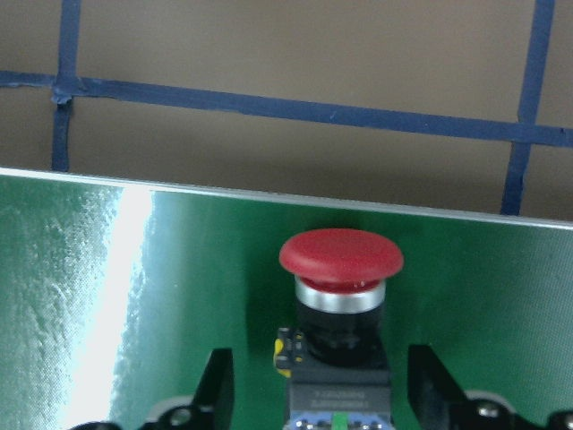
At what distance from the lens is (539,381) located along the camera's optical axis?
0.16 m

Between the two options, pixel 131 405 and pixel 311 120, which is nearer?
pixel 131 405

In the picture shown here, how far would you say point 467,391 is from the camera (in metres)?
0.16

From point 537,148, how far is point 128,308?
0.699 feet

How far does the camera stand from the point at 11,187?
0.16m

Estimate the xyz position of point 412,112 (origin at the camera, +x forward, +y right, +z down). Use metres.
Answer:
(0.218, 0.065, -0.054)

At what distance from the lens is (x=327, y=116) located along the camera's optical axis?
220 millimetres

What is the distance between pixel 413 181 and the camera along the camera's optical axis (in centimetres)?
22.2

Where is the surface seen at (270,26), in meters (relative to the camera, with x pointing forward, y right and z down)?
(0.216, -0.009, -0.098)

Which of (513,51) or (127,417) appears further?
(513,51)

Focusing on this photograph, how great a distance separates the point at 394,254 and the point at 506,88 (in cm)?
13.3

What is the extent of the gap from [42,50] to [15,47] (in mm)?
15

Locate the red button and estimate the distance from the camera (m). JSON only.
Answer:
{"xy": [340, 260], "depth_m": 0.136}

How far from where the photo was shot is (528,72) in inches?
8.43

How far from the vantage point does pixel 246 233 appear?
0.16 metres

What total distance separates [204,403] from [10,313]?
0.10 meters

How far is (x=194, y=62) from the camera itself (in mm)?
219
